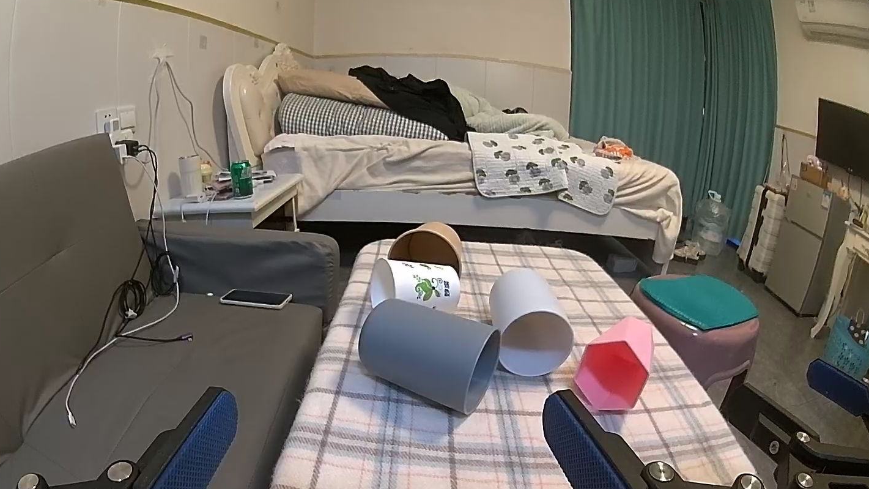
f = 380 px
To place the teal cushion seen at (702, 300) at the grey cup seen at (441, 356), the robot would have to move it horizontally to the left in the image.
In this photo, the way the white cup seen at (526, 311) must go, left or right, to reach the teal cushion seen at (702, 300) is right.
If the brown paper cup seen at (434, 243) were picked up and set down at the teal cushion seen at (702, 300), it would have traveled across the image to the right.
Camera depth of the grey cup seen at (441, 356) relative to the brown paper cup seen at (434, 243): closer.
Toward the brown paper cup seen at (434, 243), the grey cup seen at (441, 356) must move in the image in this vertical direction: up.
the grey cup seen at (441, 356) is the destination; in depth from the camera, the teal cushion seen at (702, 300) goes closer
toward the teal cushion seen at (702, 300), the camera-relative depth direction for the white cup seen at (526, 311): farther
